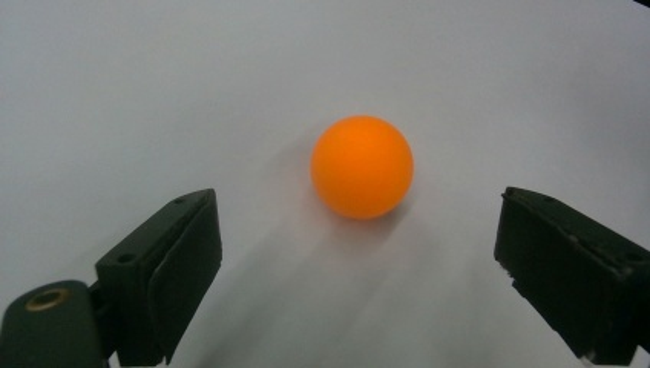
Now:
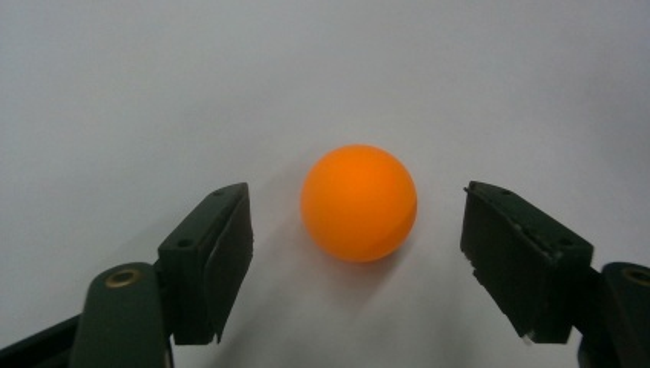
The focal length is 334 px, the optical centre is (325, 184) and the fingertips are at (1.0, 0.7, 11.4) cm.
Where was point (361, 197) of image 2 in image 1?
[364, 160]
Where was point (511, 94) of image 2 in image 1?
[502, 83]
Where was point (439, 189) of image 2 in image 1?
[434, 165]
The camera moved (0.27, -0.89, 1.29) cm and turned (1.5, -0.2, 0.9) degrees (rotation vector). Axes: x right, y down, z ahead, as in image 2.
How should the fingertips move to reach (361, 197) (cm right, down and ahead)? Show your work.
Match in image 1: (364, 160)
Lens distortion: small
With the camera's turn undone = (364, 160) rotated by (-1.5, 0.2, -0.9) degrees = (365, 168)
Parallax in y = 168 - 197 = -29 px
Pixels from centre = 168 - 184 = -16 px
Depth = (focal length × move down - pixels from centre × move ahead) / parallax = (334 × (-0.89) - (-16) × 1.29) / (-29) = (-297.26 - (-20.64)) / (-29) = -276.62 / (-29) = 9.5 cm
Right of the camera = (x - centre x) × depth / focal length = (361 - 325) × 9.5 / 334 = 1.0 cm
Down from the camera = (y - centre y) × depth / focal length = (197 - 184) × 9.5 / 334 = 0.4 cm
Offset = (right, down, depth) - fingertips = (1.0, 0.4, 9.5) - (1.0, 0.7, 11.4) = (0.0, -0.3, -1.9) cm
Would closing now pinch that exact spot? yes
